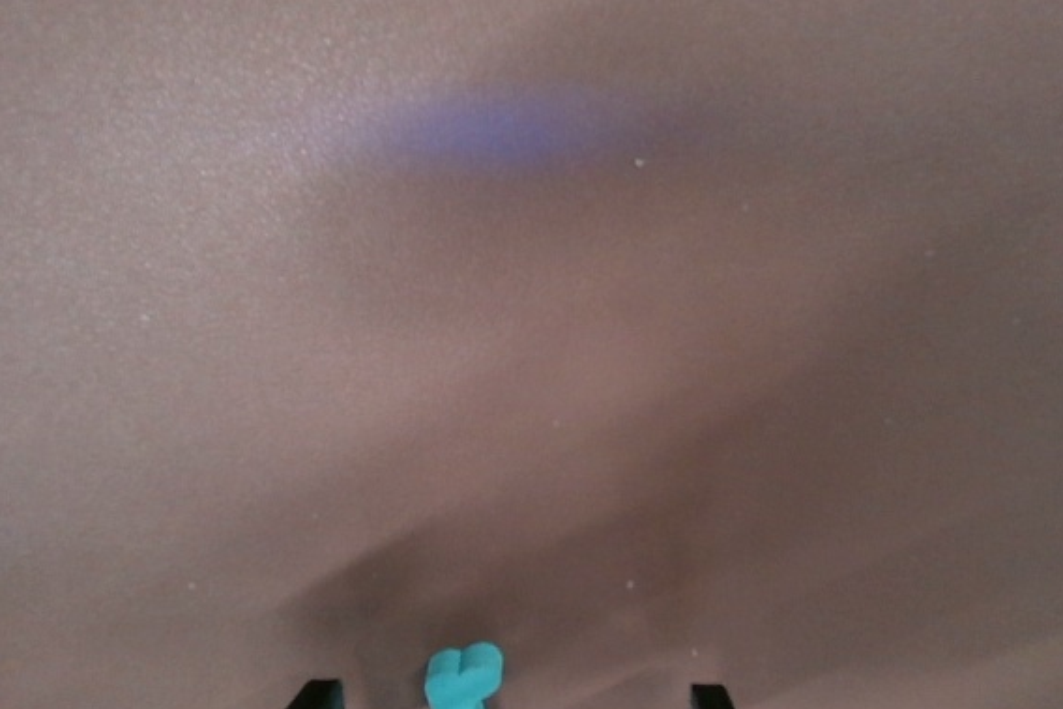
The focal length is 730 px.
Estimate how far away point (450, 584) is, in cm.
15.3
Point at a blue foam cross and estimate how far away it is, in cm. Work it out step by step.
Pixel: (463, 678)
Edge pixels: (426, 692), (484, 705)
Size in pixels = √((484 - 426)² + (705 - 692)²) = 59 px
Real size ≈ 1.3 cm
Distance = focal length · real size / size in pixels = 730 · 1.3 / 59 = 16.1 cm
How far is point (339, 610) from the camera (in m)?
0.155
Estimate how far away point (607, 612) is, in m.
0.158
